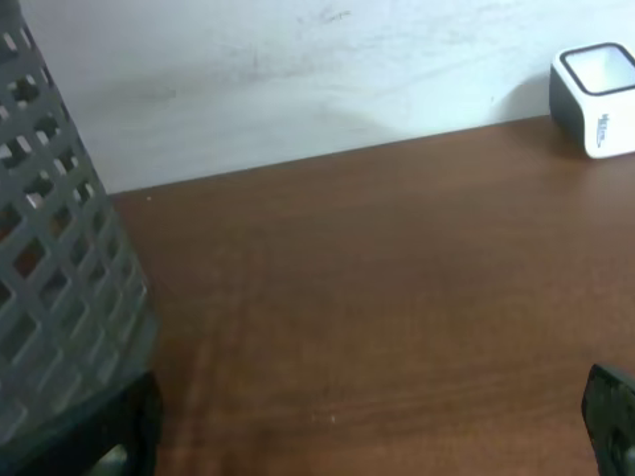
Query: Estimate how much forward motion is left before the fingertips come level with the grey slotted basket near column 52, row 319.
Result: 13.2cm
Query: Relative to the gripper, how far over to the left or right is the grey slotted basket near column 52, row 319?
Result: left by 18.9cm
